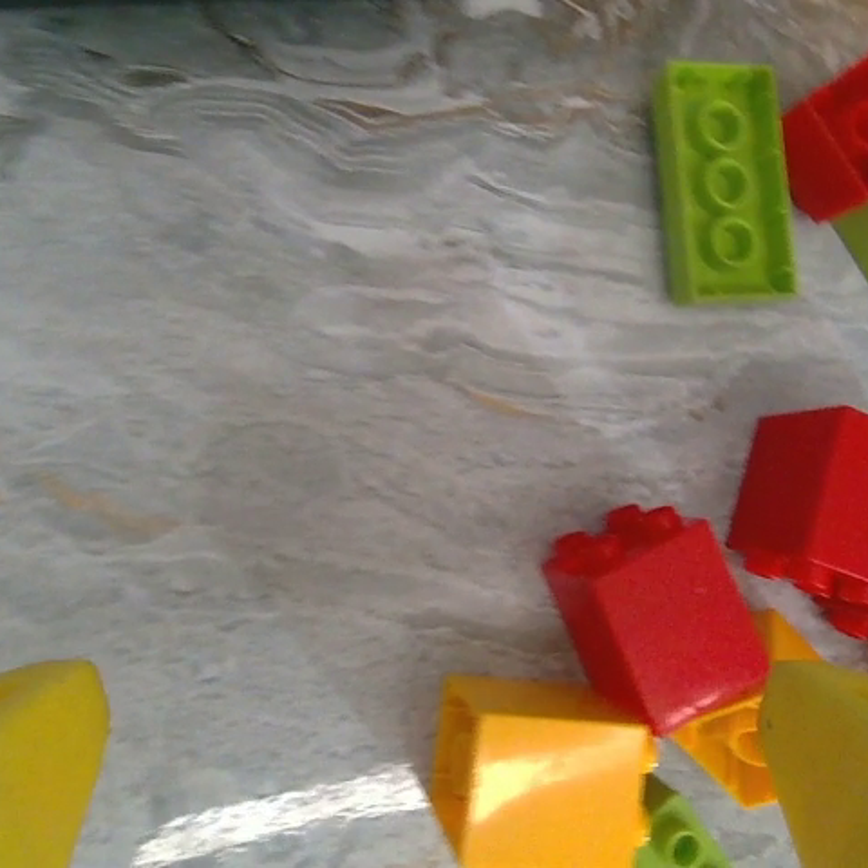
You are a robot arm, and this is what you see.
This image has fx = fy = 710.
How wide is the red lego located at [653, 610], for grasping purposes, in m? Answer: About 0.041 m
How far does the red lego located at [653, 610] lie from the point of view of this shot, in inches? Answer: About 6.1 in
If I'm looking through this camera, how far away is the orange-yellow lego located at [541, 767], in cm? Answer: About 14.6 cm
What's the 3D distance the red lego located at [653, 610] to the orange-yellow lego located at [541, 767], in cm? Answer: About 4.1 cm
